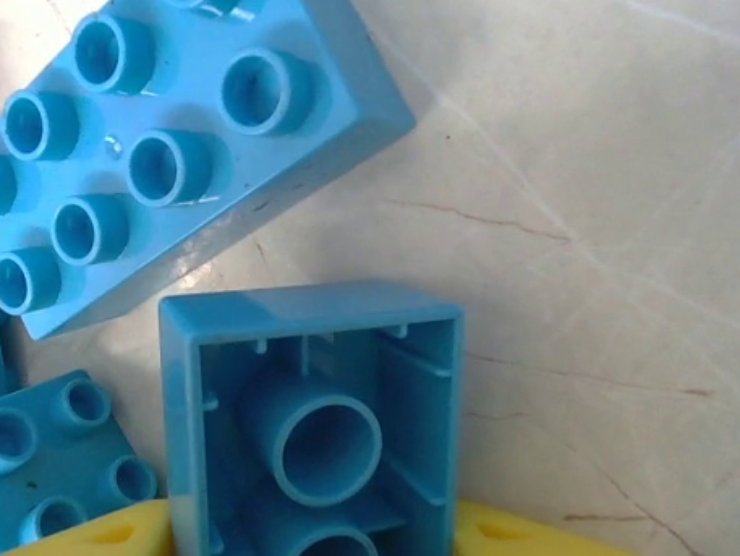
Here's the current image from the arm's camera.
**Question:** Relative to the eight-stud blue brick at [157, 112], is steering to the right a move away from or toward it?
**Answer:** Away from.

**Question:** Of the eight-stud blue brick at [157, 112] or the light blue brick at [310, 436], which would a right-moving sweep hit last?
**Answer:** The light blue brick.

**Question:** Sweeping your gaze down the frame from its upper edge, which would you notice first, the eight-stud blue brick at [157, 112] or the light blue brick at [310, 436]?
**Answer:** The eight-stud blue brick.

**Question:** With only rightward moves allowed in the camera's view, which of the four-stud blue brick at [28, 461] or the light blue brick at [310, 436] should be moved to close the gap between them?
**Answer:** The four-stud blue brick.

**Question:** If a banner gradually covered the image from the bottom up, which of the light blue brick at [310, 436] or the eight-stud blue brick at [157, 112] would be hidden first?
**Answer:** The light blue brick.

